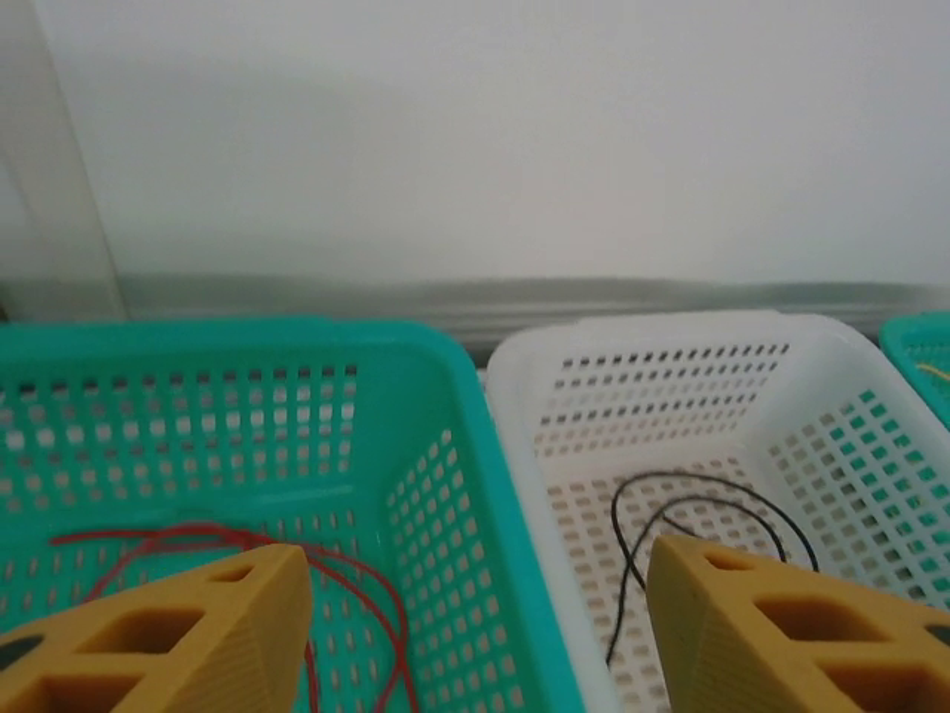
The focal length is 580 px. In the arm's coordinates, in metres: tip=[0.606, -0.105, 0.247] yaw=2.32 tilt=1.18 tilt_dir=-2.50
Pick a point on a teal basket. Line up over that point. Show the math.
Teal basket: at (345, 437)
Spot straight below the gripper: (376, 697)
Offset right in the picture ≈ -0.022 m
Offset up in the picture ≈ 0.127 m
Picture right, in the arm's axes = (cos(yaw), sin(yaw)) = (cos(2.32), sin(2.32)) = (-0.681, 0.732)
Picture up, in the arm's axes = (-sin(yaw), cos(yaw)) = (-0.732, -0.681)
Move = offset right × picture right + offset up × picture up = -0.022 × (-0.681, 0.732) + 0.127 × (-0.732, -0.681) = (-0.078, -0.103) m
Target = tip + move = (0.606, -0.105) + (-0.078, -0.103) = (0.528, -0.208) m
Length of the move = √((-0.078)² + (-0.103)²) = 0.129 m
Already lined up (within 0.02 m)? 0.129 ≥ 0.02, so no
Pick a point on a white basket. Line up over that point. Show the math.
White basket: at (783, 404)
Spot straight below the gripper: (376, 697)
Offset right in the picture ≈ 0.258 m
Offset up in the picture ≈ 0.193 m
Picture right, in the arm's axes = (cos(yaw), sin(yaw)) = (cos(2.32), sin(2.32)) = (-0.681, 0.732)
Picture up, in the arm's axes = (-sin(yaw), cos(yaw)) = (-0.732, -0.681)
Move = offset right × picture right + offset up × picture up = 0.258 × (-0.681, 0.732) + 0.193 × (-0.732, -0.681) = (-0.317, 0.057) m
Target = tip + move = (0.606, -0.105) + (-0.317, 0.057) = (0.289, -0.048) m
Length of the move = √((-0.317)² + 0.057²) = 0.322 m
Already lined up (within 0.02 m)? 0.322 ≥ 0.02, so no
